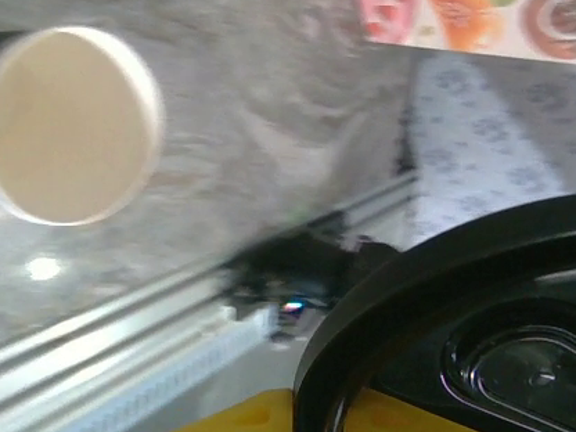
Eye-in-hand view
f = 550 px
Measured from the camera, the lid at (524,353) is 0.10 m away.
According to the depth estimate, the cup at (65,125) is 0.24 m from the camera.
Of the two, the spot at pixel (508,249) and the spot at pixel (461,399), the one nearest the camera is the spot at pixel (508,249).
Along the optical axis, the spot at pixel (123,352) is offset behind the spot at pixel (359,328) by 0.38 m.
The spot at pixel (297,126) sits 0.55 m from the camera.
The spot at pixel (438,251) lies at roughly 0.07 m from the camera.
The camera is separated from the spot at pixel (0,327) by 0.36 m.
